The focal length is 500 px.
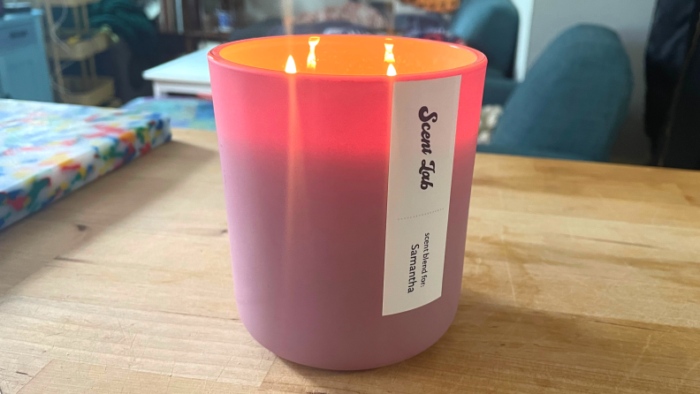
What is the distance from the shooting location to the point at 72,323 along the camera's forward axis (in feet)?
1.01

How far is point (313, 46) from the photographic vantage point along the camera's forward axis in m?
0.31

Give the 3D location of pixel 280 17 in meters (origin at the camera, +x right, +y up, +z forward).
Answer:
(-0.31, 0.81, 2.26)

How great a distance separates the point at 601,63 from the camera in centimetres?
110

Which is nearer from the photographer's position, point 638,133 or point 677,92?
point 677,92

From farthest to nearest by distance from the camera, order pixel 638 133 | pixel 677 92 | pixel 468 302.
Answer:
pixel 638 133
pixel 677 92
pixel 468 302

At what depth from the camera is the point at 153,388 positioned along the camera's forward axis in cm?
26

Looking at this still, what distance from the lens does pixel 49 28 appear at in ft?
6.32

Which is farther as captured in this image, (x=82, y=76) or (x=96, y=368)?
(x=82, y=76)

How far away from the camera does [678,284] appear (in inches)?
14.3

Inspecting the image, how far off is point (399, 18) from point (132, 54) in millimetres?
1159

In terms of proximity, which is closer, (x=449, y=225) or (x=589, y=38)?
(x=449, y=225)

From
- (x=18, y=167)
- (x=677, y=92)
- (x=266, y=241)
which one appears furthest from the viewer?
(x=677, y=92)

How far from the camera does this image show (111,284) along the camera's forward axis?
351mm

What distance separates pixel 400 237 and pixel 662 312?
21cm

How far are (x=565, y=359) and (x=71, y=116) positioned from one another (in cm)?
59

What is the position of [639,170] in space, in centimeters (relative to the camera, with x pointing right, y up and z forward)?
(33, 3, 57)

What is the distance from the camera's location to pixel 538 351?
0.29m

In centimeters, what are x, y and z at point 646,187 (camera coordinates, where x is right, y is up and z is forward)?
(31, 1, 53)

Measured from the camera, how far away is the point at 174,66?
2.05 m

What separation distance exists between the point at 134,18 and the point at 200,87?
0.58m

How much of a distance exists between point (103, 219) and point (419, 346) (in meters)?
0.32

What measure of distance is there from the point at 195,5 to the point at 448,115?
7.42 feet
